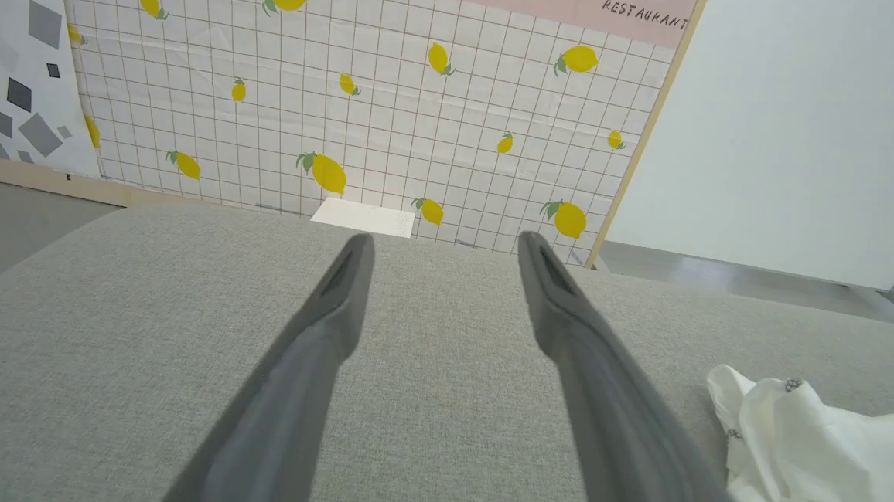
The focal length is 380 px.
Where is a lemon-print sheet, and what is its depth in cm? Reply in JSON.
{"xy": [293, 86], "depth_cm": 82.5}
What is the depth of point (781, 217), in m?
1.11
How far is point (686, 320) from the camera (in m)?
0.36
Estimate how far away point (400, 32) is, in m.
0.77
